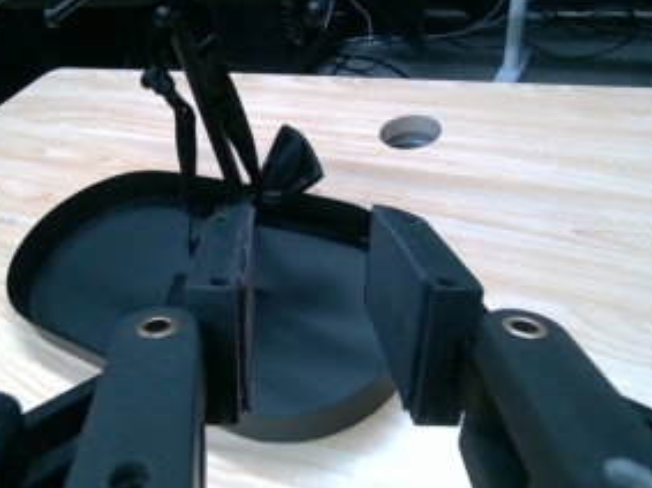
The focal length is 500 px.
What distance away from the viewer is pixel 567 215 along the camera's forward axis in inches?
13.12

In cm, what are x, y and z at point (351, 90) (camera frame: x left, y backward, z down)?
(-2.3, -48.6, -14.8)

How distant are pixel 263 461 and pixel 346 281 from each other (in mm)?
117

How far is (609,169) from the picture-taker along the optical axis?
1.168 feet

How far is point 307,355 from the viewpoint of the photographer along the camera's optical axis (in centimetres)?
28.5

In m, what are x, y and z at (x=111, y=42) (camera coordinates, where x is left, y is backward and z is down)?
(0.675, -1.494, -0.636)

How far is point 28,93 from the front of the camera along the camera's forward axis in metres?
0.625

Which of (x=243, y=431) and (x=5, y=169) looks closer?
(x=243, y=431)

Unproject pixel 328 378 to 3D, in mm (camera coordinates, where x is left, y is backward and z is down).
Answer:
(0, -273, 72)

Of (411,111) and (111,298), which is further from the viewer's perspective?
(411,111)

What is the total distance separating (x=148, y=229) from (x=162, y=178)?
4.3cm

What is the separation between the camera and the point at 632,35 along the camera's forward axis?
1.686 m

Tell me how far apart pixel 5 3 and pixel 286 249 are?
0.761ft

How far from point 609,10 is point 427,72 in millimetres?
641

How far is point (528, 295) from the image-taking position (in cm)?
29.6

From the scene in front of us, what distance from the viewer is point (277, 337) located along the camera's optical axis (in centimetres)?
29.6

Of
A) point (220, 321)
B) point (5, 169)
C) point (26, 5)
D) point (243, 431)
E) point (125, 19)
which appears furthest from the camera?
point (125, 19)

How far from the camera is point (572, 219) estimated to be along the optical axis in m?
0.330

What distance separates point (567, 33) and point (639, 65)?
0.295 metres

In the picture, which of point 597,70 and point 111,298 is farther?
point 597,70

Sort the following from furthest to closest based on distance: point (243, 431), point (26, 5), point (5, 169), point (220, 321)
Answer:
point (5, 169) > point (26, 5) > point (243, 431) > point (220, 321)

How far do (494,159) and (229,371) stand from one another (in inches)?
13.62

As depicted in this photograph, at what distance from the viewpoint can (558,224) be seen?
0.329 m
